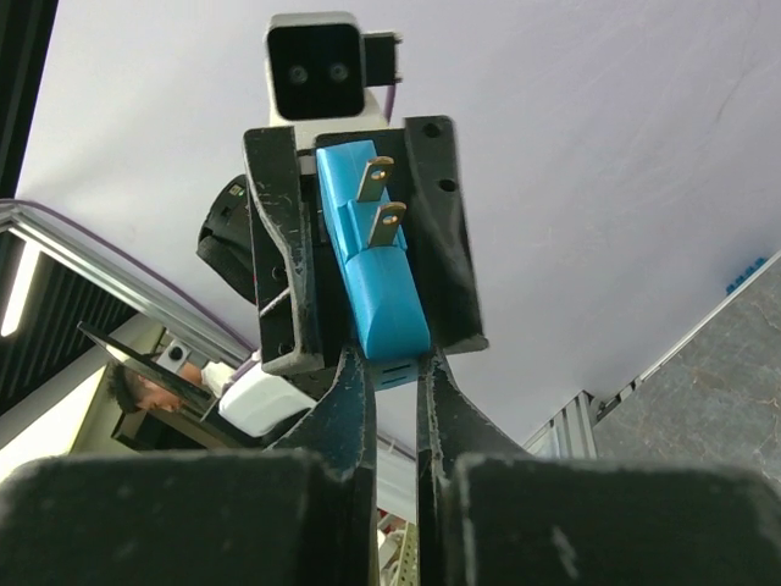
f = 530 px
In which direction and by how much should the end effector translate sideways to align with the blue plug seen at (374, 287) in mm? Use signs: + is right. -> -6
